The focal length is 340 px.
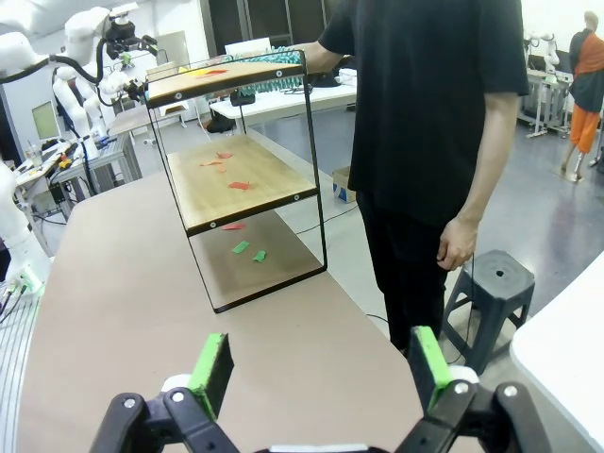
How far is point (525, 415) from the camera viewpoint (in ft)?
0.232

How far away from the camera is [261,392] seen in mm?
405

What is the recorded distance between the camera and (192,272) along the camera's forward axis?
25.00 inches

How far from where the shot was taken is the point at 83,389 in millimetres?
412

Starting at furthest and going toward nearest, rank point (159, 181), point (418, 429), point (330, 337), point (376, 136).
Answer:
point (159, 181) > point (376, 136) > point (330, 337) > point (418, 429)

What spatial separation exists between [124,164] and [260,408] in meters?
2.361

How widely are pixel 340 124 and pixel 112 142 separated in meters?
3.106

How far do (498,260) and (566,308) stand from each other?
0.784 metres

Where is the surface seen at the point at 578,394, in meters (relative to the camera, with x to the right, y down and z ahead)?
(0.362, 0.208, 0.303)

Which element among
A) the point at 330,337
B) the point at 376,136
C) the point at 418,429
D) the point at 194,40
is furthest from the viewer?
the point at 194,40

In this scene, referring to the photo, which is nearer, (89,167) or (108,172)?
(89,167)

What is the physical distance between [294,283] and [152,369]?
27.4cm

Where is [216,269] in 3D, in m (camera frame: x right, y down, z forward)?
(-0.164, 0.065, 0.636)

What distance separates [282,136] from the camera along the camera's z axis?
4198mm

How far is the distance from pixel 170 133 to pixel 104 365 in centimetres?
519.9

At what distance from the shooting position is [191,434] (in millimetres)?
81

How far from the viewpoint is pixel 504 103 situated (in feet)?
1.548

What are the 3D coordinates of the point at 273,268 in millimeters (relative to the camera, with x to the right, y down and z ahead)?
(-54, 60, 619)

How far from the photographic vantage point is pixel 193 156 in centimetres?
71.8

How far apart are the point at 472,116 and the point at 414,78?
123 mm

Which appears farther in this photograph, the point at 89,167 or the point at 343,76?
the point at 343,76

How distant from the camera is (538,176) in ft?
8.576

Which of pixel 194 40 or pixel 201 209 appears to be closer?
pixel 201 209
